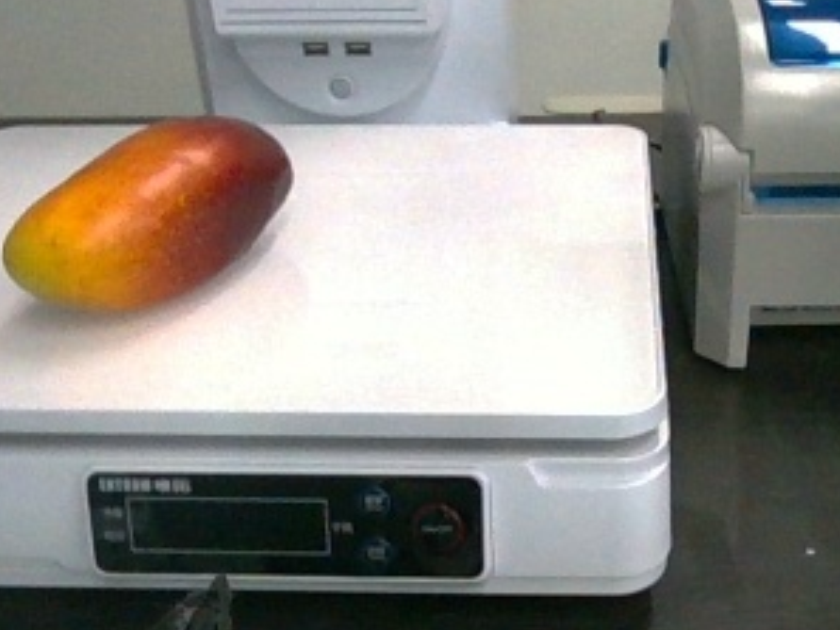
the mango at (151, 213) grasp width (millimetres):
58
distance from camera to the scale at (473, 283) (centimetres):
45.1
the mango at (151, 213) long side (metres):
0.110
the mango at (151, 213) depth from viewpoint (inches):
16.0
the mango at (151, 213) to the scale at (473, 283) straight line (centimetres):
12.1
